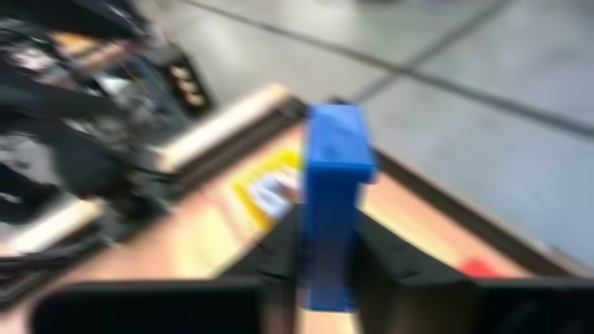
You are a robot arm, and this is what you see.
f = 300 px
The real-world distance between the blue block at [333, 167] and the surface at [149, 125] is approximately 2.61 m.
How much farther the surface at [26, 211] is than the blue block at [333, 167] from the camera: 1.97 m.
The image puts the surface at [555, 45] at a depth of 1.88 m.
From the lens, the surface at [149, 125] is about 2.38 m away.
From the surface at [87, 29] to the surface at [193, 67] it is 2.36 m.
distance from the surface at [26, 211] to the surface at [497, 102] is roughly 3.08 m
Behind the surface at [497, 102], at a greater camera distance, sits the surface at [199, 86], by 0.75 m.
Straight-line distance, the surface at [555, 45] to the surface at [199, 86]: 2.49 m.
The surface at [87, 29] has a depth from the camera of 0.19 m.
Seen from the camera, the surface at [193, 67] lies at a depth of 2.35 m.
